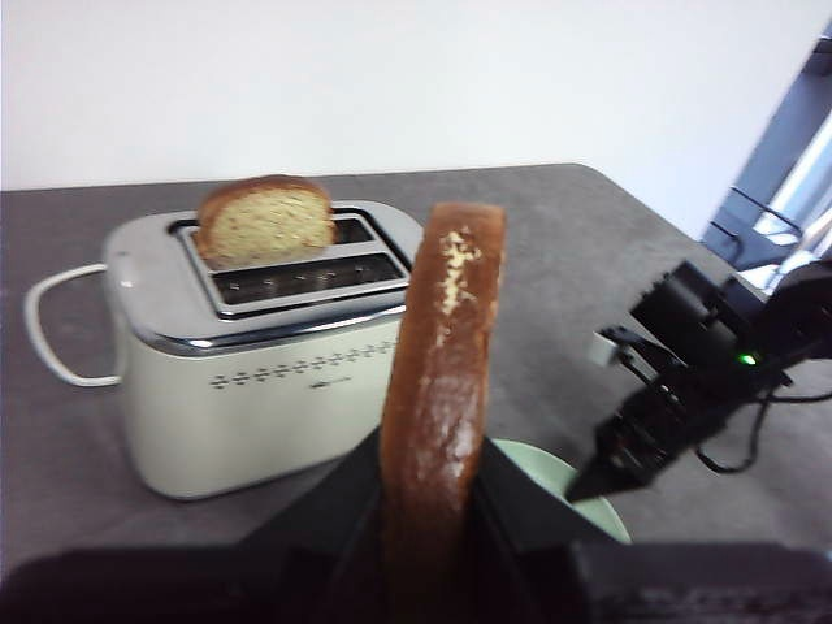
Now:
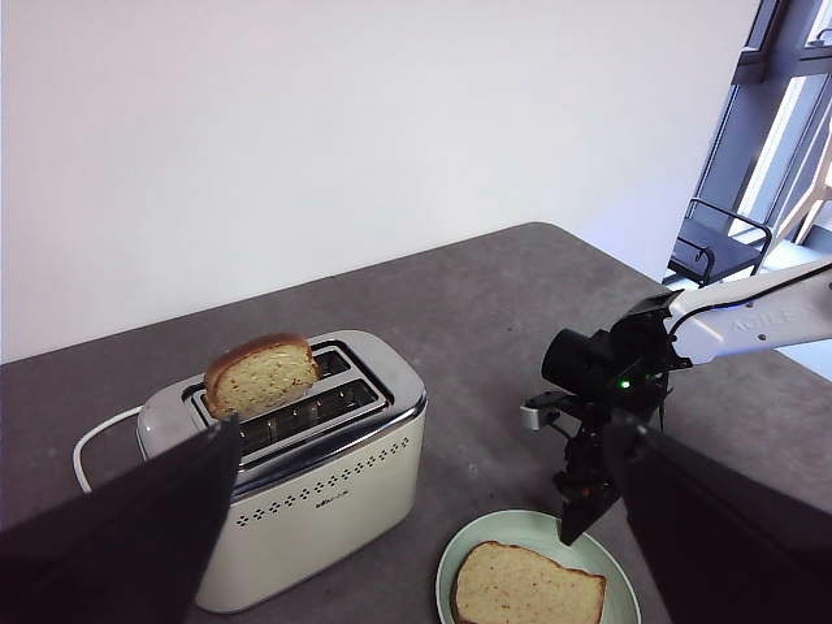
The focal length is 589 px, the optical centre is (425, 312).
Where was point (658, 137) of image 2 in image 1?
[722, 99]
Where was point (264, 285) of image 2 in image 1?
[275, 168]
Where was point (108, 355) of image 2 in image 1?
[88, 205]
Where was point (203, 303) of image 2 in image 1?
[204, 173]
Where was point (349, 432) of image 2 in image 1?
[364, 304]
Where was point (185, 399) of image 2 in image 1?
[169, 233]
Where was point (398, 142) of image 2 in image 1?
[452, 30]
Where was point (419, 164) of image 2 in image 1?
[469, 64]
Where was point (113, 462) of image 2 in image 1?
[76, 317]
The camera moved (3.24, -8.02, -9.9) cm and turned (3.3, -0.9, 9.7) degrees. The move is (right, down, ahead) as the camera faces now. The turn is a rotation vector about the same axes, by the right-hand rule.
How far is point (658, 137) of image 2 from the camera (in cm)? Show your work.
In image 1: (722, 99)
Lens distortion: small
Without the rotation = (722, 99) rotated by (-3.3, 0.9, -9.7) degrees = (690, 88)
Shift in y = 88 - 137 = -49 px
Pixels from centre = 88 - 312 = -224 px
Depth = (focal length × move down - pixels from centre × move ahead) / shift = (589 × (-8.02) - (-224) × (-9.9)) / (-49) = (-4723.78 - 2217.6) / (-49) = -6941.38 / (-49) = 141.7 cm
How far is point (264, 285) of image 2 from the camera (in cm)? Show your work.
In image 1: (275, 168)
Lens distortion: small
Without the rotation = (275, 168) rotated by (-3.3, 0.9, -9.7) degrees = (267, 230)
Shift in y = 230 - 285 = -55 px
Pixels from centre = 230 - 312 = -82 px
Depth = (focal length × move down - pixels from centre × move ahead) / shift = (589 × (-8.02) - (-82) × (-9.9)) / (-55) = (-4723.78 - 811.8) / (-55) = -5535.58 / (-55) = 100.6 cm
